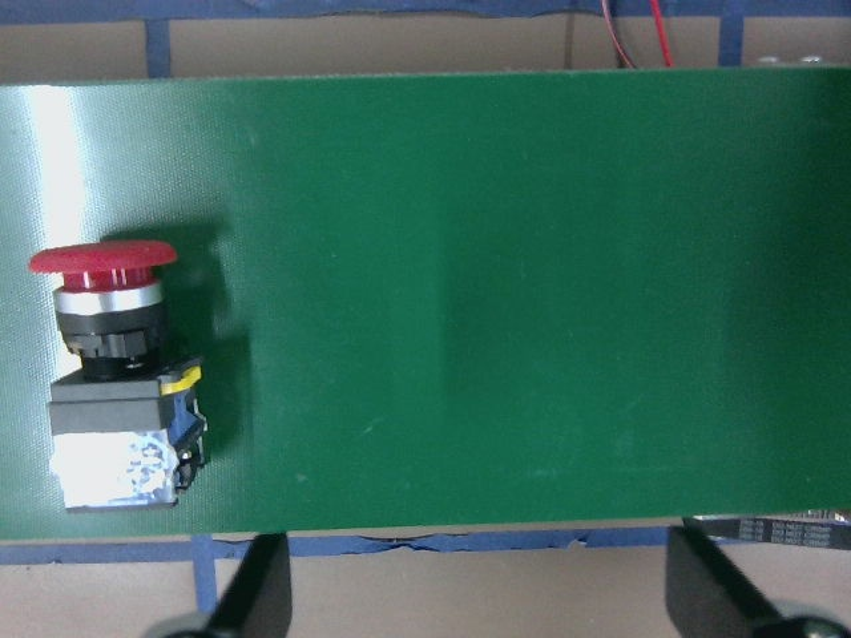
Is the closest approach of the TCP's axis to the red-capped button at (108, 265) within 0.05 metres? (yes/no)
No.

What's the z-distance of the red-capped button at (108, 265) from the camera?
I'd estimate 0.177 metres.

